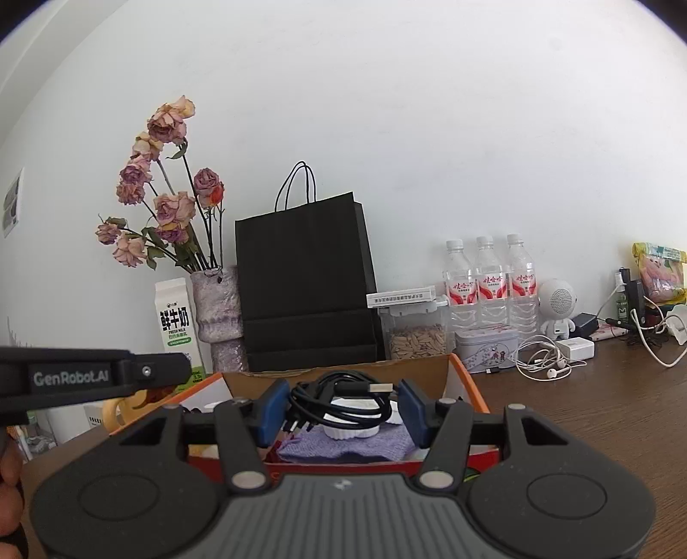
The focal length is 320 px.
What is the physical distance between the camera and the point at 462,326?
22.18 inches

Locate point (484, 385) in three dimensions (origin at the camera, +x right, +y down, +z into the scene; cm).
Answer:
(20.7, 11.0, 43.2)

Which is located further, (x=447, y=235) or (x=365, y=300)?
(x=447, y=235)

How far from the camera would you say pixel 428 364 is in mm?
383

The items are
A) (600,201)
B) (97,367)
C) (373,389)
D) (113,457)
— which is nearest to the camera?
(113,457)

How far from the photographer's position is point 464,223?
0.593 metres

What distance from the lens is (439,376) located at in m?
0.383

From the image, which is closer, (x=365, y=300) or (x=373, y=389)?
(x=373, y=389)

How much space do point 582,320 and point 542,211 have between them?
240 millimetres

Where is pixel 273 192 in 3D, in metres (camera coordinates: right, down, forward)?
(-0.159, -0.266, 0.673)

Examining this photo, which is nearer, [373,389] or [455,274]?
[373,389]

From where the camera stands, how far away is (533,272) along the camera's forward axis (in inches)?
20.83

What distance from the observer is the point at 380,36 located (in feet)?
1.869

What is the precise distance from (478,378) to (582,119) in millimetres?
658

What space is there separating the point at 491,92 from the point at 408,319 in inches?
21.73

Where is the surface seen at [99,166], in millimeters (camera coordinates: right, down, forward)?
(-875, -517, 804)

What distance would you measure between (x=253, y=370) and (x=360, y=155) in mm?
497

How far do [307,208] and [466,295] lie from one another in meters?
0.330

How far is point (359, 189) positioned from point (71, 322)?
118.4 centimetres

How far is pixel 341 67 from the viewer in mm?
603

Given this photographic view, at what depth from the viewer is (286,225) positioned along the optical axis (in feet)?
1.869

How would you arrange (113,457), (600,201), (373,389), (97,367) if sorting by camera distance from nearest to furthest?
(113,457) < (97,367) < (373,389) < (600,201)

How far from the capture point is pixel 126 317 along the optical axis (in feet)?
2.692
